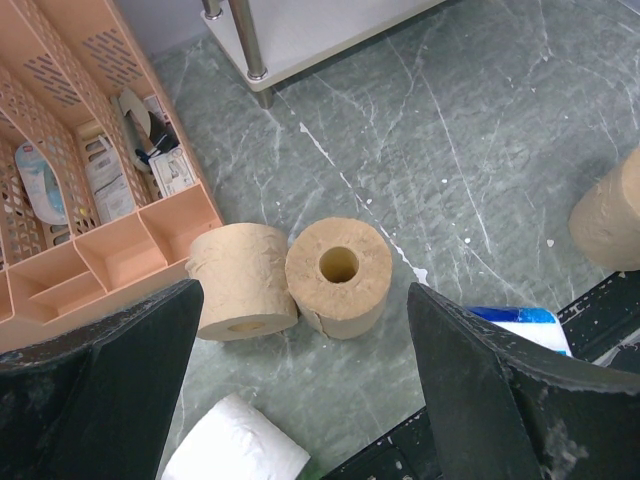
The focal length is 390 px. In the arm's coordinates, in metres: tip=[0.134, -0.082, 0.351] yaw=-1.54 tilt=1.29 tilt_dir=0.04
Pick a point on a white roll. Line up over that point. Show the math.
White roll: at (234, 444)
Where the gripper would land: (335, 376)
Error right in the image ≈ -0.090 m
Error up in the image ≈ -0.068 m
Image right, in the arm's axes = (cos(yaw), sin(yaw)) = (cos(-1.54), sin(-1.54)) = (0.031, -1.000)
Image up, in the arm's axes = (-sin(yaw), cos(yaw)) = (1.000, 0.031)
Move = error right · image right + error up · image up = -0.090 · (0.031, -1.000) + (-0.068) · (1.000, 0.031) = (-0.071, 0.088) m
Target = tip + move = (0.134, -0.082) + (-0.071, 0.088) = (0.063, 0.006) m
Length of the move = √((-0.071)² + 0.088²) = 0.113 m
Already lined up (within 0.02 m)? 0.113 ≥ 0.02, so no
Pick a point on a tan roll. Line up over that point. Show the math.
Tan roll: at (236, 260)
Where the gripper would land: (335, 376)
Error right in the image ≈ -0.103 m
Error up in the image ≈ 0.107 m
Image right, in the arm's axes = (cos(yaw), sin(yaw)) = (cos(-1.54), sin(-1.54)) = (0.031, -1.000)
Image up, in the arm's axes = (-sin(yaw), cos(yaw)) = (1.000, 0.031)
Move = error right · image right + error up · image up = -0.103 · (0.031, -1.000) + 0.107 · (1.000, 0.031) = (0.104, 0.106) m
Target = tip + move = (0.134, -0.082) + (0.104, 0.106) = (0.238, 0.024) m
Length of the move = √(0.104² + 0.106²) = 0.148 m
Already lined up (within 0.02 m)? 0.148 ≥ 0.02, so no
